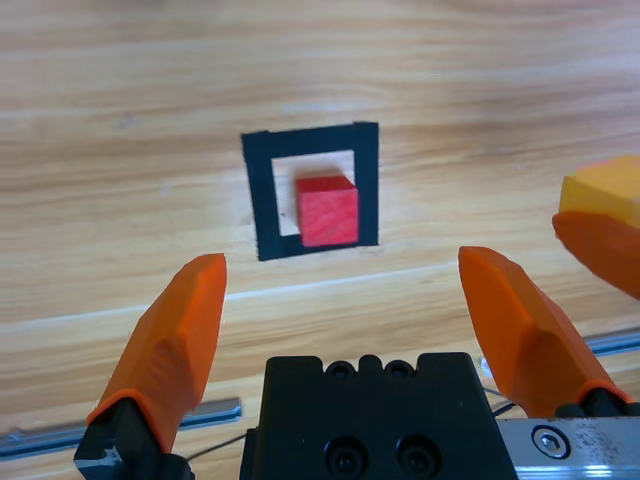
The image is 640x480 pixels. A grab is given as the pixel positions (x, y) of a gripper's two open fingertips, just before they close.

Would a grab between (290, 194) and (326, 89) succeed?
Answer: No

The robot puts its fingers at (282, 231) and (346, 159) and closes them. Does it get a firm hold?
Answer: Yes

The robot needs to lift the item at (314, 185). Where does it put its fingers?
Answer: [[281, 207], [361, 201]]

